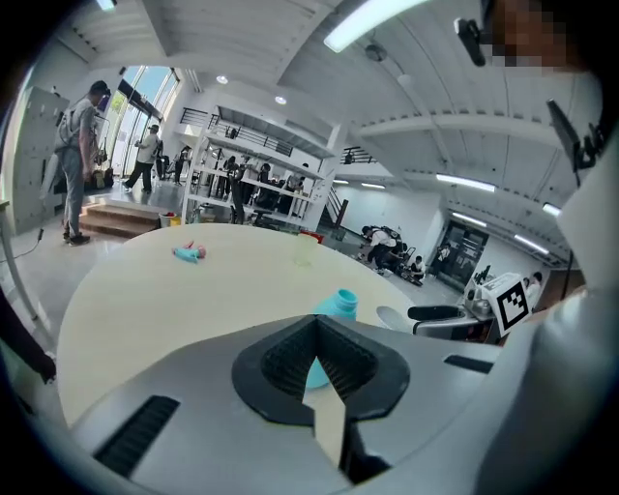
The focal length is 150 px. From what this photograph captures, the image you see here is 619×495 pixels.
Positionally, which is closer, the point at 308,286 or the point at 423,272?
the point at 308,286

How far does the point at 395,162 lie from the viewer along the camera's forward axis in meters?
3.346

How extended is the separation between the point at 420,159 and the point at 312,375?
414.1 centimetres

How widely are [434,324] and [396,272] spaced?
13.574 ft

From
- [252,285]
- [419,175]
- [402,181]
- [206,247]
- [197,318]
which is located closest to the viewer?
[197,318]

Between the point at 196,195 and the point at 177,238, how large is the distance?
1635mm

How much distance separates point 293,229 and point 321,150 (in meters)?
1.418

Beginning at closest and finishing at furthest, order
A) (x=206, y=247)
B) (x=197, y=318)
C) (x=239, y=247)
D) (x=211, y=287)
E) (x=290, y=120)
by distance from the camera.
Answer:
(x=197, y=318) → (x=211, y=287) → (x=206, y=247) → (x=239, y=247) → (x=290, y=120)

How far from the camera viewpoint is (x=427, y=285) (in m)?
3.597

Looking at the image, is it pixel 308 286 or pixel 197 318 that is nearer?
pixel 197 318

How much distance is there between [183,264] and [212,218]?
2149 millimetres

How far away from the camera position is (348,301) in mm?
143

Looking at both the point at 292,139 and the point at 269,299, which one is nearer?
the point at 269,299

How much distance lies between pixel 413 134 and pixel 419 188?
8.788ft

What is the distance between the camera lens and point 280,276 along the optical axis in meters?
0.404

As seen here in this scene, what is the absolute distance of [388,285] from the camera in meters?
0.607

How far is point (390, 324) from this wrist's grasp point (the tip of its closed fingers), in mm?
173

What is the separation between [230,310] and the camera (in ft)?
0.769

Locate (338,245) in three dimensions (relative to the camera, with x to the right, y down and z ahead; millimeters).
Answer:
(683, -25, 3752)

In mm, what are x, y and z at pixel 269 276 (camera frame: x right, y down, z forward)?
(-117, 83, 392)

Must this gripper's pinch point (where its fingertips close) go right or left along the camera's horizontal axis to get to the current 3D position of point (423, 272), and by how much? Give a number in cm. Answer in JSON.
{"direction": "right", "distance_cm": 300.9}

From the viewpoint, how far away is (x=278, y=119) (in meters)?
5.776

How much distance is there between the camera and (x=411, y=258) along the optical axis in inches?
167.29

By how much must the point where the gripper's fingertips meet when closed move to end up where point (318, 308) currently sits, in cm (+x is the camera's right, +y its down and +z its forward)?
(0.0, 1.9, 5.1)

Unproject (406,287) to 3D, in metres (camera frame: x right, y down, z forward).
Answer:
(2.170, 0.953, 2.937)

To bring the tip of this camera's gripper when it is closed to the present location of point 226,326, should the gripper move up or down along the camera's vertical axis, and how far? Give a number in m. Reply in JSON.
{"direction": "down", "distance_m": 0.077}

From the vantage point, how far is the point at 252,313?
0.249 meters
